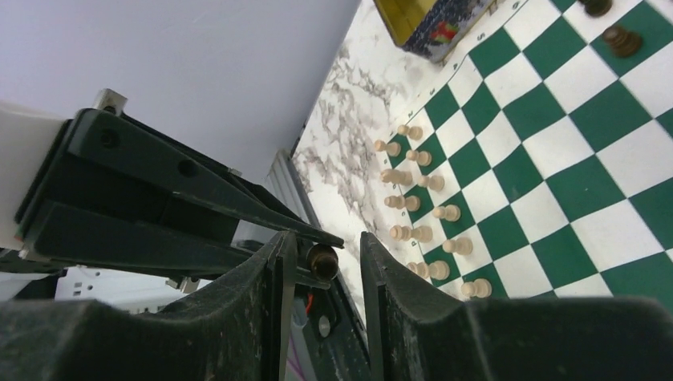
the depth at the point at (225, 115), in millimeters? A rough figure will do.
641 millimeters
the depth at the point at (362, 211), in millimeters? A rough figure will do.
473 millimeters
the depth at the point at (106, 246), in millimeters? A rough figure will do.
144 millimeters
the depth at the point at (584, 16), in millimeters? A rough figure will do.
257 millimeters
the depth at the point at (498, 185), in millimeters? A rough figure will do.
303 millimeters
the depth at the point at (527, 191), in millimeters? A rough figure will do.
281 millimeters
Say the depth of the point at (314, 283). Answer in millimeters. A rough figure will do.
168 millimeters
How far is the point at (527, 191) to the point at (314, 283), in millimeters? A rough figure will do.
206 millimeters
